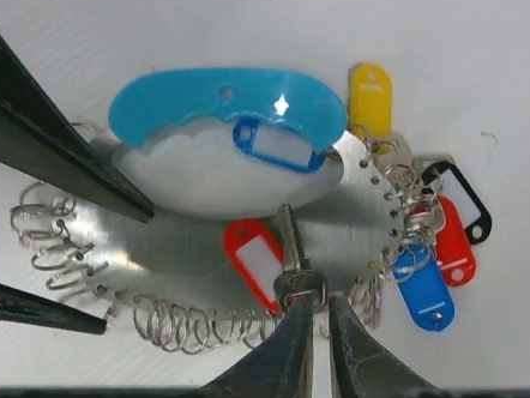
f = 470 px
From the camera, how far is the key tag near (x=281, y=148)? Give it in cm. around 24.1 centimetres
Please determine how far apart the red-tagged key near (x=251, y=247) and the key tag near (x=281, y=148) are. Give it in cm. around 5.6 centimetres
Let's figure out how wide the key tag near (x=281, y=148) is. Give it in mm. around 18 millimetres
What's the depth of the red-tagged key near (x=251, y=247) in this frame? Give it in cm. around 22.2 centimetres
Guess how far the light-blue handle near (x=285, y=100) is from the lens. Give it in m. around 0.229 metres
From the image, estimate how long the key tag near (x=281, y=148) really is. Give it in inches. around 1.9 inches
